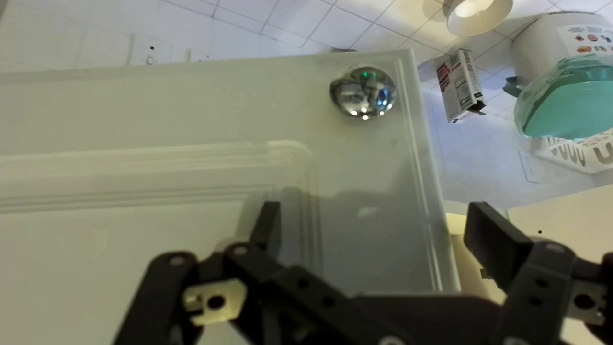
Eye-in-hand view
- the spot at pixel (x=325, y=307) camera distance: 83 millimetres
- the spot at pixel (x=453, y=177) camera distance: 1010 millimetres
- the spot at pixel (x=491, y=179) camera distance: 1096 millimetres
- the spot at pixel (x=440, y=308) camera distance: 91 millimetres
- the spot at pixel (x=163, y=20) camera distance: 717 millimetres
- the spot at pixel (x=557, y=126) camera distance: 824 millimetres
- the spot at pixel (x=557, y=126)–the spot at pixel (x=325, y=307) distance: 953 millimetres
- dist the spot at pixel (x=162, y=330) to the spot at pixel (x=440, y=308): 68 millimetres
